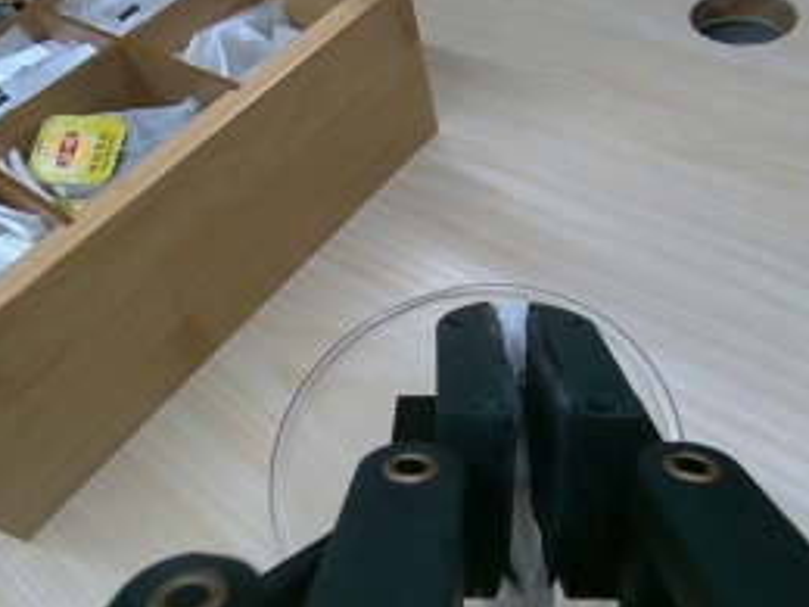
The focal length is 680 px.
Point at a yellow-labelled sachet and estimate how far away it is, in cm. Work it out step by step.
Pixel: (79, 147)
Edges: (35, 150), (119, 150)
Apparent size = 119 - 35 = 84 px
Physical size: about 3.1 cm
Depth = focal length * physical size / apparent size = 680 * 3.1 / 84 = 25.1 cm
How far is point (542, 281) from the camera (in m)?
0.25
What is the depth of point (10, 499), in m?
0.21
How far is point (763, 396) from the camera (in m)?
0.21
